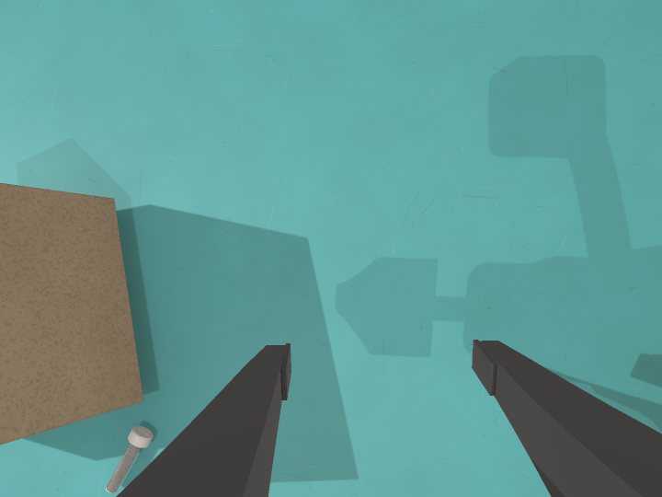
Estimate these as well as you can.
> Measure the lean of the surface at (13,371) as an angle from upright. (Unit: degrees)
20 deg
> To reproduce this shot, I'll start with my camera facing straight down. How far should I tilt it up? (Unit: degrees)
13 deg
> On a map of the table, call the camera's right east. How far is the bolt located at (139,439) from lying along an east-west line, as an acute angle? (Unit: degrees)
60 deg
